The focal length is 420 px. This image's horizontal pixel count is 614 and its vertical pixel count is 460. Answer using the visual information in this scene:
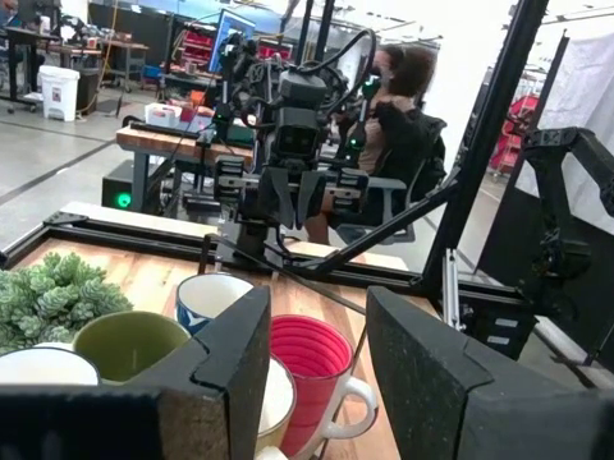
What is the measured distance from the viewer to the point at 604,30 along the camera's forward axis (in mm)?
2305

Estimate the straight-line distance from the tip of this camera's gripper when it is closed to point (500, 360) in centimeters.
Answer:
5.0

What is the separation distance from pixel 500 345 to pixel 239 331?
916mm

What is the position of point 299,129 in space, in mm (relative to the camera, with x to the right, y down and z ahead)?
(-9, -117, 485)

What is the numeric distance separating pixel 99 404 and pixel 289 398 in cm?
27.0

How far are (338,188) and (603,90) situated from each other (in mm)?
2408

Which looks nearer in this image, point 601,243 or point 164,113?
point 164,113

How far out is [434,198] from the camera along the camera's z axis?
0.75m

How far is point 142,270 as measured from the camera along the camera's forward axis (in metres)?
0.70

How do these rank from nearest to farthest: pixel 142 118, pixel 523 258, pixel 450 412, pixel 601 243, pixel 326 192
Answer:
pixel 450 412
pixel 326 192
pixel 142 118
pixel 601 243
pixel 523 258

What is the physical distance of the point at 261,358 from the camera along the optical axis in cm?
8.5

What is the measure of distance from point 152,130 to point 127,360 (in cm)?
162.6

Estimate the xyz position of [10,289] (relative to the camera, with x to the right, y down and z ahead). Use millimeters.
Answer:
(-274, 55, 367)

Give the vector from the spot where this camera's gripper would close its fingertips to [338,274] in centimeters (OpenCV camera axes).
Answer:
(5.5, 6.5, 69.2)

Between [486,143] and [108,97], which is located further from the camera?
[108,97]

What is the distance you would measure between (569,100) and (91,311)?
2.81 m

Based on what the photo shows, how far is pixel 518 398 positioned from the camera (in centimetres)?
5.3

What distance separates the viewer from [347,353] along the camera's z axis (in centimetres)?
36.2

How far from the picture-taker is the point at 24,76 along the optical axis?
5.22m

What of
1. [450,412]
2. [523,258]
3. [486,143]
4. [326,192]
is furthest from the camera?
[523,258]

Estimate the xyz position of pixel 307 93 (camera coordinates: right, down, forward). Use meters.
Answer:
(0.000, -0.169, 0.517)

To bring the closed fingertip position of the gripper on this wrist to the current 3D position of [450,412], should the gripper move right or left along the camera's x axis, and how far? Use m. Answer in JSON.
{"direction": "right", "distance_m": 0.018}

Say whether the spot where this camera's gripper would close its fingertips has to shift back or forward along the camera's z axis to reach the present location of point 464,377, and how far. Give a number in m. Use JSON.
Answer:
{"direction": "back", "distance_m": 0.047}

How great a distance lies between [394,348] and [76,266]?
1.365 feet

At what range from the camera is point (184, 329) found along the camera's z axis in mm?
362

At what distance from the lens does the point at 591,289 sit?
2310 millimetres

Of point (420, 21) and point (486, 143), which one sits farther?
point (420, 21)
